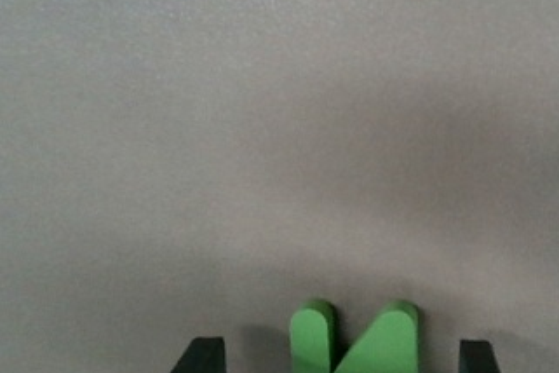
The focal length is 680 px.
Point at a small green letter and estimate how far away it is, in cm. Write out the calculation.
Position in the image: (385, 352)
Edge pixels: (293, 369), (418, 369)
Apparent size = 418 - 293 = 125 px
Physical size ≈ 3.0 cm
Distance from the camera = focal length × physical size / apparent size = 680 × 3.0 / 125 = 16.3 cm
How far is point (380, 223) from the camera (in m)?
0.161
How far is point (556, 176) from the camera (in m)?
0.157
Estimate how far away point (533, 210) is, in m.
0.158
